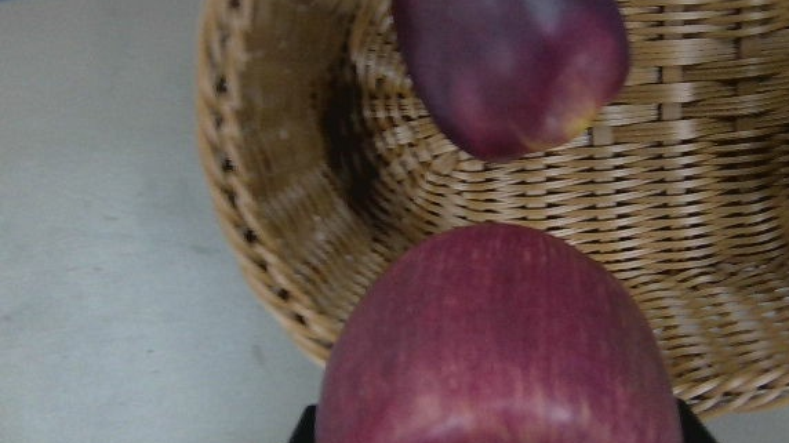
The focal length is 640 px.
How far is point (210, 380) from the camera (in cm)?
30.9
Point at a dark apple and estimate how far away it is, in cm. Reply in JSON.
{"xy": [498, 389], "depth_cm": 11.8}
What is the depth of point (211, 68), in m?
0.212
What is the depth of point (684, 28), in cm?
27.7
